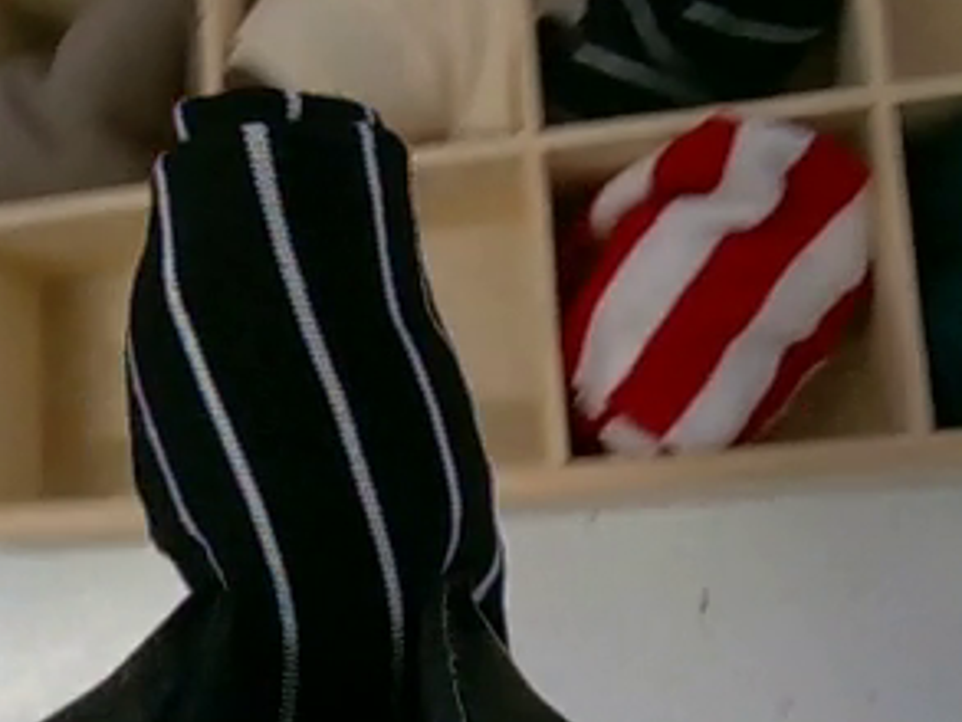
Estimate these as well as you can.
[request] To keep the red-and-white striped roll at <717, 274> from colliding with the grey-brown roll at <77, 100>, which sideways direction in the image should it not be moved, left or right?
[reply] Left
[request] If the photo is rotated 180 degrees, on which side of the grey-brown roll at <77, 100> does the red-and-white striped roll at <717, 274> appear, right or left?
[reply] Left
